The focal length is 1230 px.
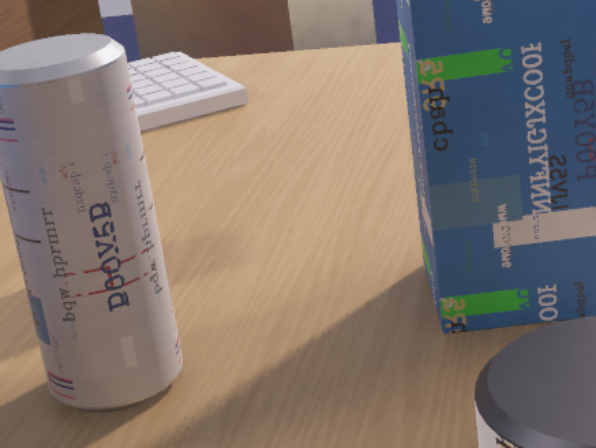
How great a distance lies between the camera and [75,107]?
0.409 m

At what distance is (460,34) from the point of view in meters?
0.435

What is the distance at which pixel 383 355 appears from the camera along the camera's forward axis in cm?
47.1

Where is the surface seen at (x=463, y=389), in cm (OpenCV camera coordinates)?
(5.8, 5.9, 44.1)

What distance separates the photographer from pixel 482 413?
0.367 metres

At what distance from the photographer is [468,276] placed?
1.543 feet

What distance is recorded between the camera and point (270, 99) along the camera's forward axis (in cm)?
80.9

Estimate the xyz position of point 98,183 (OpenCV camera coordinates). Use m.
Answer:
(-0.069, -0.014, 0.421)

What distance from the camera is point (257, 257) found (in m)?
0.572

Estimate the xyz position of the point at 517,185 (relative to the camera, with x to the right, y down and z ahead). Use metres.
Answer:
(0.080, -0.014, 0.457)

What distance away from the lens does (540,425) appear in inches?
13.79

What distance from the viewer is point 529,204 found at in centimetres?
46.0
